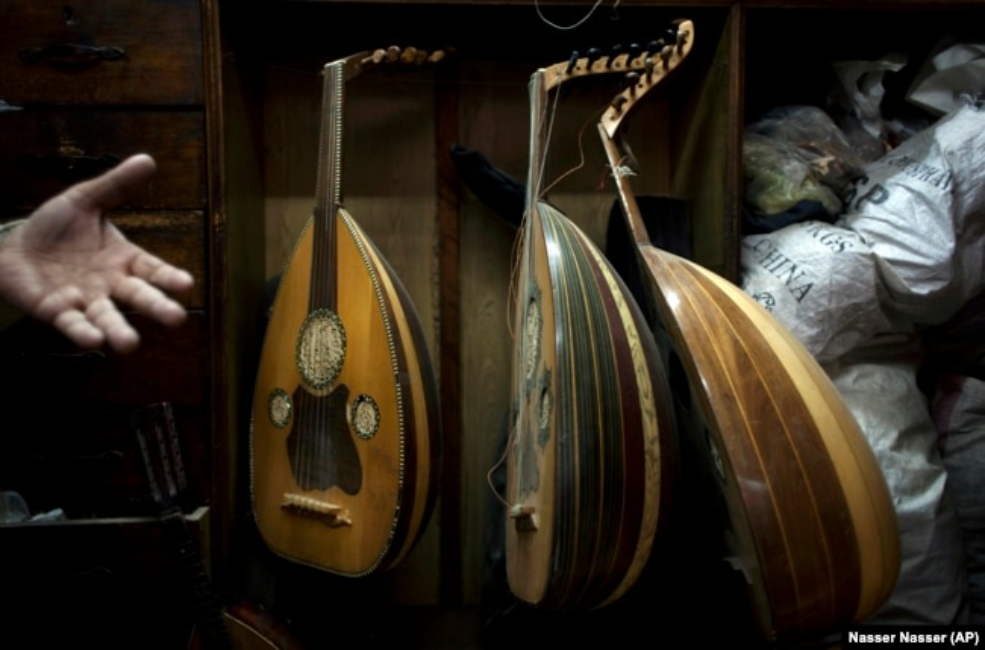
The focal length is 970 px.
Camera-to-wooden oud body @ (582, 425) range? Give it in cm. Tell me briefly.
About 113 centimetres from the camera.
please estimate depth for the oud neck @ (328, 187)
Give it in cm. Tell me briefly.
Estimated at 134 centimetres.
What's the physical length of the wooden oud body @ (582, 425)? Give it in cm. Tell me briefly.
close to 47 centimetres
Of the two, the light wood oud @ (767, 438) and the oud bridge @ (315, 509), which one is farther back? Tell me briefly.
Looks like the oud bridge.
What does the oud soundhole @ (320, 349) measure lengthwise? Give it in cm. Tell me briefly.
About 11 centimetres, I think.
